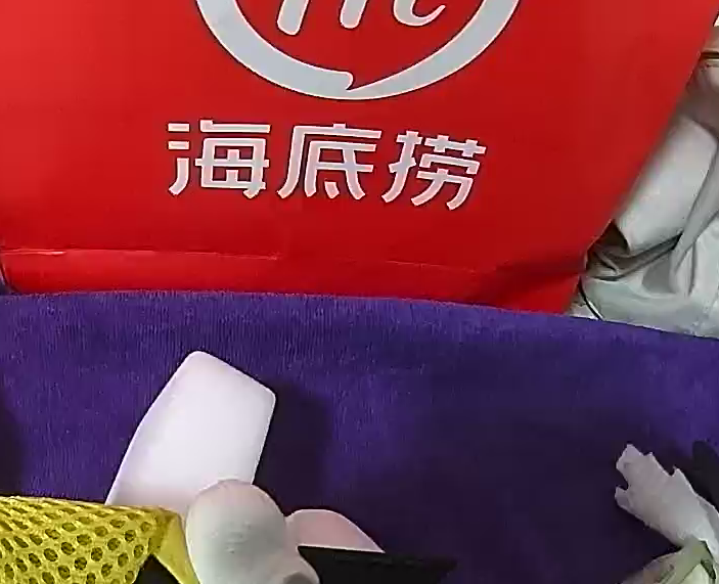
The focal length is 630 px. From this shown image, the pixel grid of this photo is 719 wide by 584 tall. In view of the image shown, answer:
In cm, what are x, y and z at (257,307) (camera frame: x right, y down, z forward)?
(-3.5, 0.5, 21.7)

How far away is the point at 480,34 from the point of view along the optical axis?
0.548 feet

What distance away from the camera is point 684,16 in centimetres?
16.8

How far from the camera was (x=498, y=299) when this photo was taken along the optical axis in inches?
9.56

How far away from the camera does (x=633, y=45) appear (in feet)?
0.571

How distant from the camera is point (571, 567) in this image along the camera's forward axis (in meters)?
0.199

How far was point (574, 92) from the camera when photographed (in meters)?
0.184

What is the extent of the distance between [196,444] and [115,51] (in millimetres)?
109

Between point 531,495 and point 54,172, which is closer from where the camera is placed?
point 54,172

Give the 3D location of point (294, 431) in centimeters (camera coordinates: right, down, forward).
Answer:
(-2.3, 4.9, 21.7)

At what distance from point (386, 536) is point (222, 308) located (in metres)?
0.096

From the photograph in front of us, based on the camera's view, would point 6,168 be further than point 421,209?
No

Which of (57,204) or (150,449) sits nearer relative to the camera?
(150,449)

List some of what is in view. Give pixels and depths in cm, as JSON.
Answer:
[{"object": "red paper bag", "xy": [362, 8], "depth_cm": 15.8}, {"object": "purple towel", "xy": [464, 407], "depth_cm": 23.6}]

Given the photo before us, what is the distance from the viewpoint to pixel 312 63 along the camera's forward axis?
0.550 feet

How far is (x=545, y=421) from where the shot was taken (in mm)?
241

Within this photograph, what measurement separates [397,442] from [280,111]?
0.401 ft

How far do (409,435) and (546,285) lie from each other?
8.1 cm
